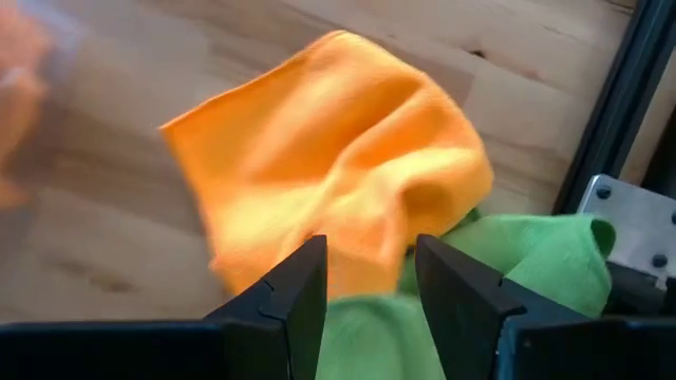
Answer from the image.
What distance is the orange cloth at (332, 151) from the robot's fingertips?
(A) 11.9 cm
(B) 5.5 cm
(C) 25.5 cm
A
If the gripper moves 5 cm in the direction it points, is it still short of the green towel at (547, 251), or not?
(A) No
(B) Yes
B
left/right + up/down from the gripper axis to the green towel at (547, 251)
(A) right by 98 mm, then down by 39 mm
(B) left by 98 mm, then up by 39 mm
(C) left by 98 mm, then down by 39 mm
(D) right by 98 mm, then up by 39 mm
A
